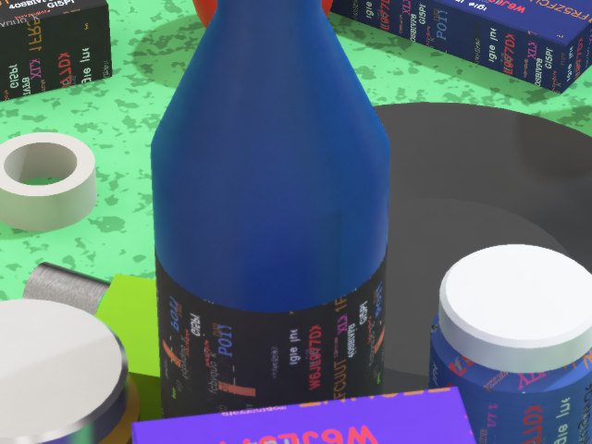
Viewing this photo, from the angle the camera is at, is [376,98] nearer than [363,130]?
No

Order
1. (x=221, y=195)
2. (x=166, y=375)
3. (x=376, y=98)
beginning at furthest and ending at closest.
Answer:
(x=376, y=98)
(x=166, y=375)
(x=221, y=195)

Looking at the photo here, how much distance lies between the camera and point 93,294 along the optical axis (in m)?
0.94

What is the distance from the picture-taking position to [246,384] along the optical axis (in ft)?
2.47

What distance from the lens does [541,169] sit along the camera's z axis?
1.02 metres

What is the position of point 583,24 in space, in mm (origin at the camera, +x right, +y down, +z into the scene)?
(134, -92, 1090)

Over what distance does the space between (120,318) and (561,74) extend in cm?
29.8

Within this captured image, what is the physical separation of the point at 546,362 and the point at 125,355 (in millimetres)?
142

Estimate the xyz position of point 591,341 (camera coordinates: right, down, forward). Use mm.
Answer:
(101, 41, 797)

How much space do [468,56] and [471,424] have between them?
1.122ft

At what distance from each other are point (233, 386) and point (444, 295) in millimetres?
89

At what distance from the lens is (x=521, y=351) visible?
0.78 metres

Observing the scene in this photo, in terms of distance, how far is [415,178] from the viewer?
102.9cm

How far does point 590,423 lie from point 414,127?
252 millimetres

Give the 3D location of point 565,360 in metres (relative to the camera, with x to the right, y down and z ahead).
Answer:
(0.091, 0.047, 0.790)

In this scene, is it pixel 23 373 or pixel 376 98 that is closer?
pixel 23 373

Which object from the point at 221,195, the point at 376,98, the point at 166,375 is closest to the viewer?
the point at 221,195

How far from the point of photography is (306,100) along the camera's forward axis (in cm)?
70.6

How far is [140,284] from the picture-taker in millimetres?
898

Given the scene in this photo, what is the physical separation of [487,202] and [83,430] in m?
0.30

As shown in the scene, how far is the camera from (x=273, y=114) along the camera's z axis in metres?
0.70

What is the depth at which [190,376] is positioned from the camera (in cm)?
76.5
